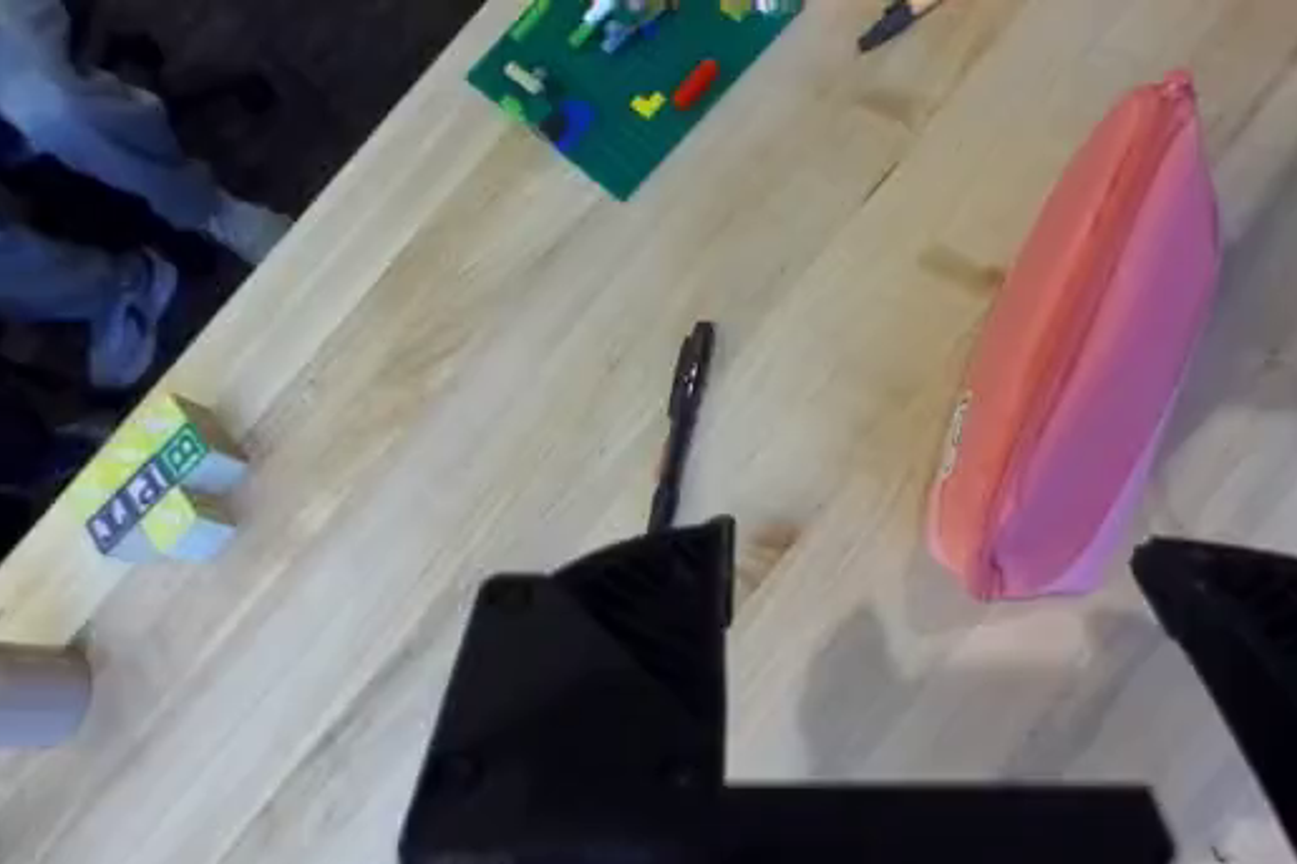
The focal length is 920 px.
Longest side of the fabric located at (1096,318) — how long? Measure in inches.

roughly 9.1 inches

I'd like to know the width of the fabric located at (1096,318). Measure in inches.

roughly 3.3 inches

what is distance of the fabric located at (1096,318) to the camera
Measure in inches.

roughly 14.0 inches

